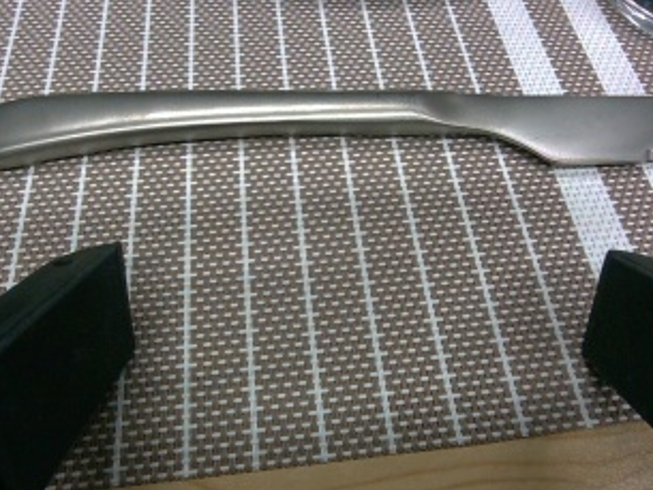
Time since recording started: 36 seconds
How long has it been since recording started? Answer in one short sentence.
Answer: It has been 36 seconds since recording started.
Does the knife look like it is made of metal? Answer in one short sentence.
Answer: Yes, the knife looks like it is made of metal.
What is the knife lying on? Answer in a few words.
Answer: A brown and white striped woven placemat
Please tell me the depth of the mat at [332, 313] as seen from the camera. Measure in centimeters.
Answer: About 9.9 centimetres
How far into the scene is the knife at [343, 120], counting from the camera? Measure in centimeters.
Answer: About 11.6 centimetres
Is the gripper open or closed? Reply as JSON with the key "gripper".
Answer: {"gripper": "open"}
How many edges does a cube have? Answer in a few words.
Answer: Twelve edges
